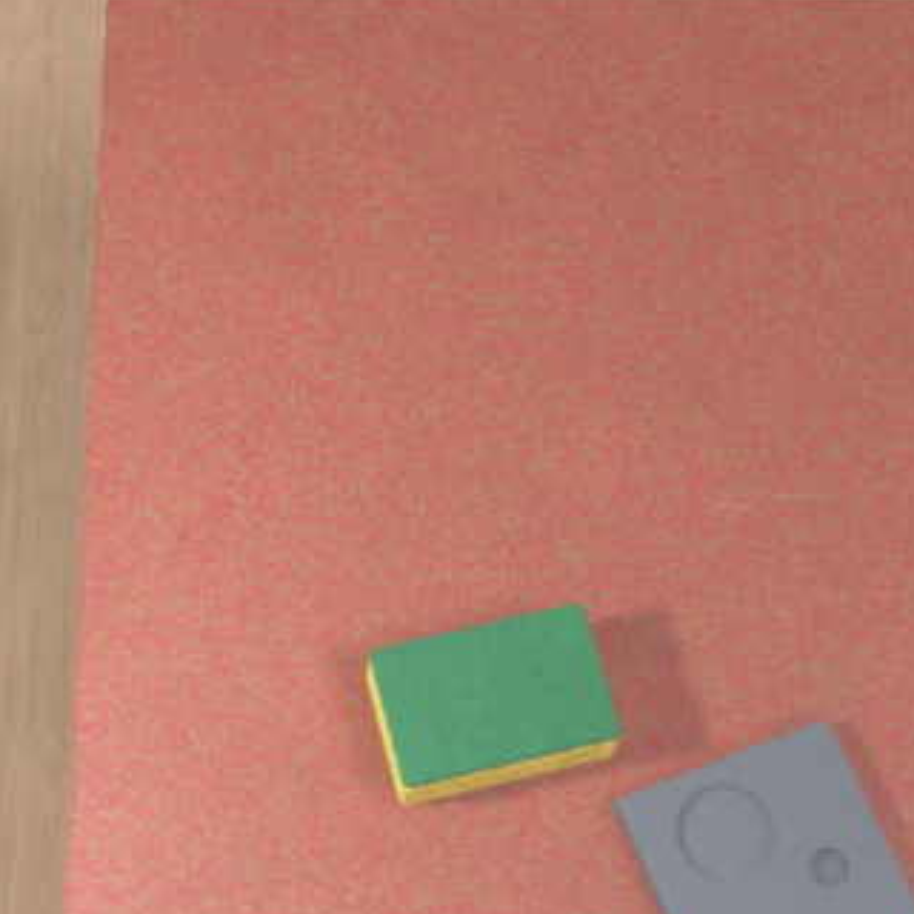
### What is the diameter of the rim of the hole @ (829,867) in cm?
1.8 cm

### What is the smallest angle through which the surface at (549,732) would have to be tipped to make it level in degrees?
1 deg

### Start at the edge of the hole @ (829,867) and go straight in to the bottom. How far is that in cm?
0.5 cm

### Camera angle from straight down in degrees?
24 deg

